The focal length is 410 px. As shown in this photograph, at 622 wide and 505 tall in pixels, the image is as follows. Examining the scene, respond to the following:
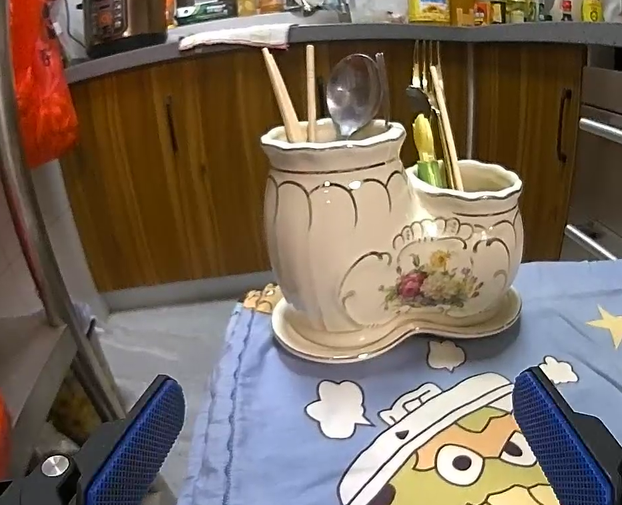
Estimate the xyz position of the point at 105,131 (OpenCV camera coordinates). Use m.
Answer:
(-0.573, -0.331, 1.001)

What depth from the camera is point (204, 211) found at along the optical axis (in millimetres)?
1147

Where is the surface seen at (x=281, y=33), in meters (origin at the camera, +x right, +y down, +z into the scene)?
(-0.083, -0.546, 0.922)

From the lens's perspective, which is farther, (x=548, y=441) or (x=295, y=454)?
(x=295, y=454)

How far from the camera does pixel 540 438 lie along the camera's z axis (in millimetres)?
84

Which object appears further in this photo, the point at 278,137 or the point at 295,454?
the point at 278,137

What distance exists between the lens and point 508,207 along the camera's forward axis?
23.0 centimetres

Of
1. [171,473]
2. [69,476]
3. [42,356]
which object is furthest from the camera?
[171,473]

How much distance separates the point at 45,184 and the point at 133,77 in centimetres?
37.1

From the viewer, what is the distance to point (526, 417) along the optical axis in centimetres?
9.4

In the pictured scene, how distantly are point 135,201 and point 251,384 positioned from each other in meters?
0.993

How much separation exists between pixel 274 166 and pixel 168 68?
917mm

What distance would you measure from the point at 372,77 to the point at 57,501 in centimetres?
25.7

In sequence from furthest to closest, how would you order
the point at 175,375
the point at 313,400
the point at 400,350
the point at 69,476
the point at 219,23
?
the point at 219,23
the point at 175,375
the point at 400,350
the point at 313,400
the point at 69,476

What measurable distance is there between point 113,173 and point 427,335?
1046 millimetres

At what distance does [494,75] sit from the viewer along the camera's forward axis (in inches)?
35.99

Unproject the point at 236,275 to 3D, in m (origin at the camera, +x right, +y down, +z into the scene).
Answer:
(-0.230, 0.069, 1.257)

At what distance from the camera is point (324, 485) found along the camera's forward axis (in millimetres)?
191

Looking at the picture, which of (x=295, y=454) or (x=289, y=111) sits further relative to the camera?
(x=289, y=111)

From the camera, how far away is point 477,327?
263 millimetres

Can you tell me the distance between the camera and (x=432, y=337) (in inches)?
11.20

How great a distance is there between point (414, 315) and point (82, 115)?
3.543 ft

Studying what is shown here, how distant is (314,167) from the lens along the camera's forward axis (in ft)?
0.686
